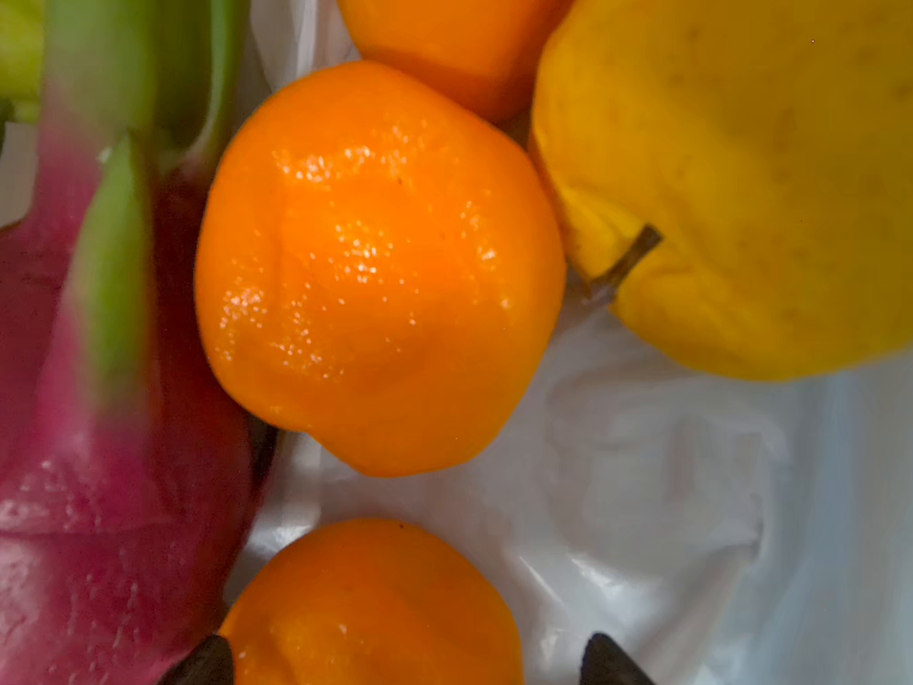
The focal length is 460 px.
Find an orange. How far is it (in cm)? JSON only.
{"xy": [379, 270], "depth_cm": 7.9}
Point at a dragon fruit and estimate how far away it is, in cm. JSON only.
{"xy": [16, 469], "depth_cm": 7.2}
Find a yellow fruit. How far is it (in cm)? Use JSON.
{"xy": [838, 148], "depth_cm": 5.1}
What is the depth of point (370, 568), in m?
0.105
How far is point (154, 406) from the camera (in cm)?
8.1
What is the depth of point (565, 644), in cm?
12.9
